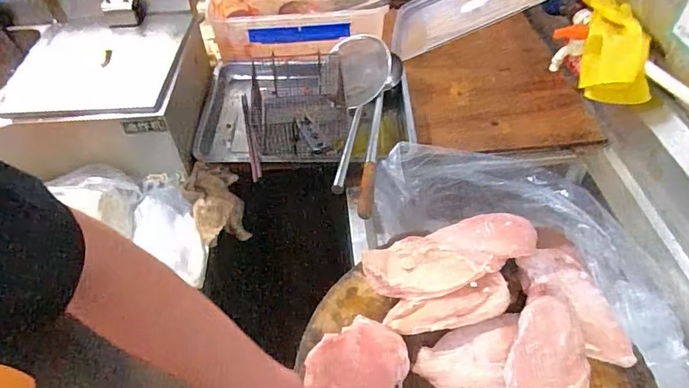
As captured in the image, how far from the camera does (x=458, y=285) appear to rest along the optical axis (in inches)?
23.82

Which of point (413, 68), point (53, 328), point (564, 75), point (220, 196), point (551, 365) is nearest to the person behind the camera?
point (53, 328)

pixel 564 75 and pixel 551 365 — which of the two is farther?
pixel 564 75

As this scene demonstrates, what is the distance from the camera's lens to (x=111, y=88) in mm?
956

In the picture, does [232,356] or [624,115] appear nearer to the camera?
[232,356]

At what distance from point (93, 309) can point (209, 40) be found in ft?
3.25

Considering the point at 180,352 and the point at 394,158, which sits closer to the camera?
the point at 180,352

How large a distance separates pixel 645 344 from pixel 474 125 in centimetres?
49.2

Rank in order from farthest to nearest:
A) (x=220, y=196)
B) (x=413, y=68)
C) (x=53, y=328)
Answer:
(x=413, y=68) → (x=220, y=196) → (x=53, y=328)

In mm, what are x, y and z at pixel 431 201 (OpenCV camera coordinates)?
(178, 16, 970)

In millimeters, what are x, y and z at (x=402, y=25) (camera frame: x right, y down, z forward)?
(149, -435, 1226)

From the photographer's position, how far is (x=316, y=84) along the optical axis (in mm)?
1084

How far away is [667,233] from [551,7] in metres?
0.50

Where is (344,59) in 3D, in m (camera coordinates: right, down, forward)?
(-0.001, -0.301, 1.059)

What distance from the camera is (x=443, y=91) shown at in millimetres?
1117

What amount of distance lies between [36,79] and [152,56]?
22.3 centimetres

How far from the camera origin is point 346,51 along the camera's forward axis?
106.0 centimetres

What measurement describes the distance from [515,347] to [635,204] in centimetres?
40.8

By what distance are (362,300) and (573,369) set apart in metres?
0.27

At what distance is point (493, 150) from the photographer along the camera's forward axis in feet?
3.10

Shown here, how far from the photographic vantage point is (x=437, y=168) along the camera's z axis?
0.93m

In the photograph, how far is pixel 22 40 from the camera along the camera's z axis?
91.9 cm

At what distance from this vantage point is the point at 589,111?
971 mm
